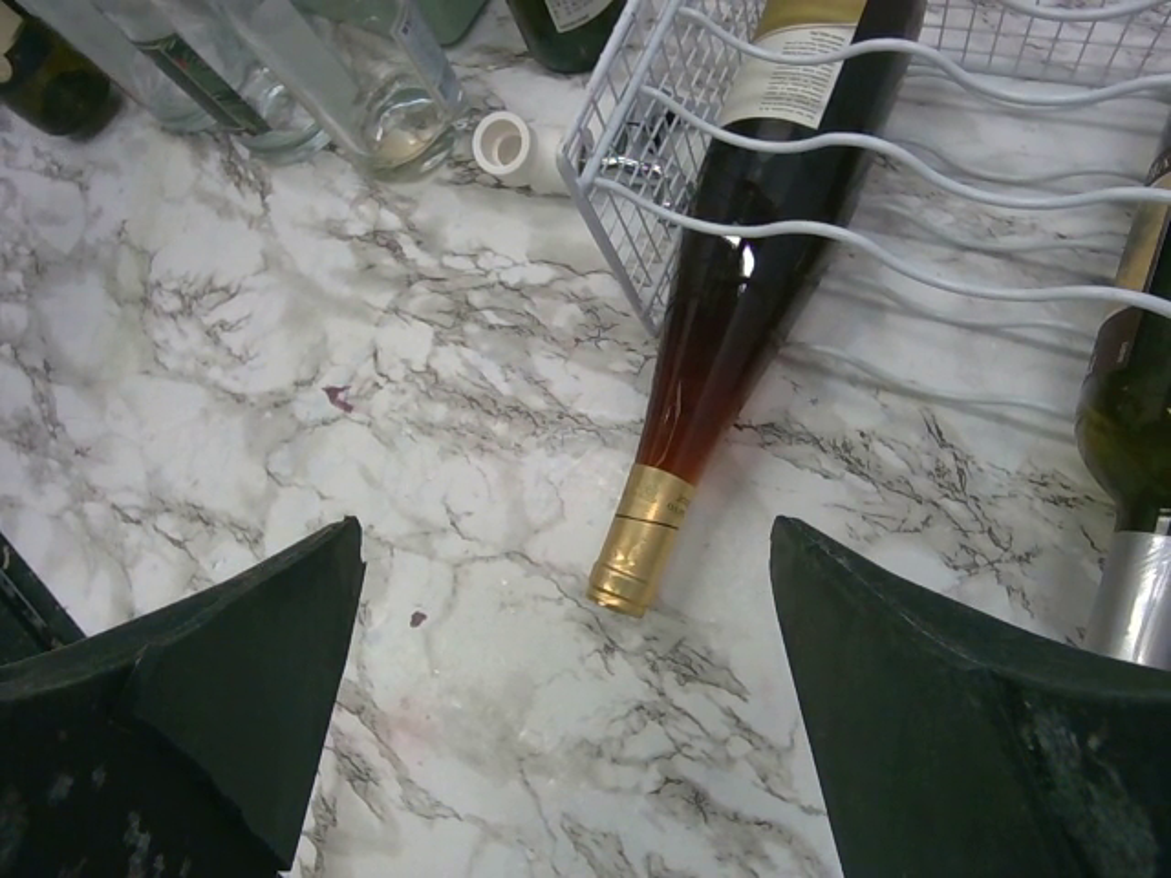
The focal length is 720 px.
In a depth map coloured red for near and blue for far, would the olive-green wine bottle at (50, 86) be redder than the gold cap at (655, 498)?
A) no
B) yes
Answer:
A
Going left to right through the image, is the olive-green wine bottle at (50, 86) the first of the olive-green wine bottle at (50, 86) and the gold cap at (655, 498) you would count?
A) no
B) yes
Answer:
B
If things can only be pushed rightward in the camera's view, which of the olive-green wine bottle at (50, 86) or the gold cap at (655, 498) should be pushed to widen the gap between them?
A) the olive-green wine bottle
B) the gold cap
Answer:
B
